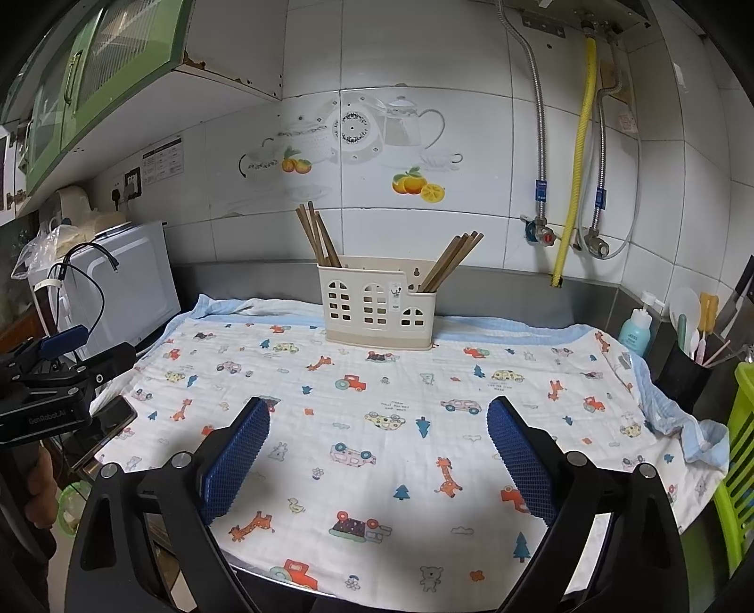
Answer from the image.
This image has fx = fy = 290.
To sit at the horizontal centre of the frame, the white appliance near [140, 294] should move right.
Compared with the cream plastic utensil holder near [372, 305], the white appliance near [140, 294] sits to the left in the photo.
